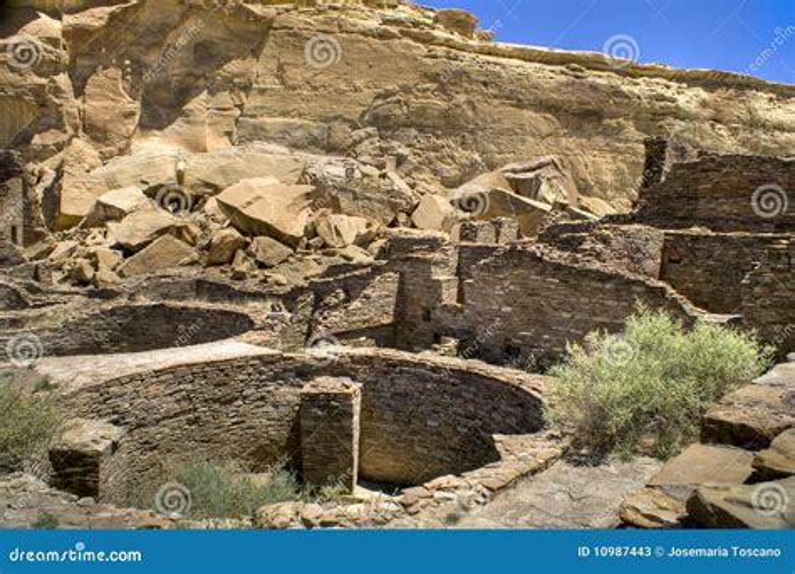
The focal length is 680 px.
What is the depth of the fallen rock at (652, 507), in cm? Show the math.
Edge pixels: (618, 508), (685, 508)
Real size ≈ 33.4 cm
Size in the image = 685 - 618 = 67 px
Depth = focal length × real size / size in the image = 680 × 33.4 / 67 = 339.0 cm
